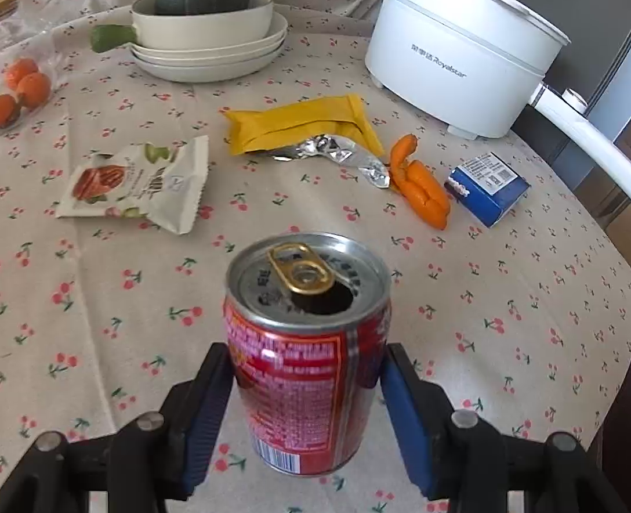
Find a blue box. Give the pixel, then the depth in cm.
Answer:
(489,185), 28.5 cm

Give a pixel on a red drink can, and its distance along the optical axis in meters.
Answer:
(309, 351), 0.089 meters

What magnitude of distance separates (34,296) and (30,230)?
0.173ft

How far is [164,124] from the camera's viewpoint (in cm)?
27.3

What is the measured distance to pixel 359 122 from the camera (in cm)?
29.5

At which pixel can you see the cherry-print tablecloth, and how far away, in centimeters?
[31,333], 15.0 centimeters

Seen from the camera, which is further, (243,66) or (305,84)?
(305,84)

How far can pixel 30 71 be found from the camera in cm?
25.0

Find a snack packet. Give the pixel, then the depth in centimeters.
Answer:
(136,183), 22.6 centimeters

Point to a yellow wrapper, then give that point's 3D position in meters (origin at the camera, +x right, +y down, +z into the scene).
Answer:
[304,127], at (-0.008, -0.100, 0.267)

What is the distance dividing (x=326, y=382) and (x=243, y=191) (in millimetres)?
185

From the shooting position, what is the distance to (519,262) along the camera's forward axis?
271 mm

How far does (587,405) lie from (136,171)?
38.1cm

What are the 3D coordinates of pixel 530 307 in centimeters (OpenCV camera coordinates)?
(16.9, 3.9, 24.1)

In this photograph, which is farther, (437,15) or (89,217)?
(437,15)

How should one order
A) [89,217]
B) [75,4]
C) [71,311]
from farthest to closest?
[75,4] → [89,217] → [71,311]

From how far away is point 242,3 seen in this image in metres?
0.29

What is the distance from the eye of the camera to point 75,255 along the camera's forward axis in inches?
7.30

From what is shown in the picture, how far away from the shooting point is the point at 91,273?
0.600ft

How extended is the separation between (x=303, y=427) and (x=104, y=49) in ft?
1.18

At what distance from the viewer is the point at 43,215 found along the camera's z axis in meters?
0.19

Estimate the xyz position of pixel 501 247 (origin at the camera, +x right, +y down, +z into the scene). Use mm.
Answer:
(159, -8, 276)
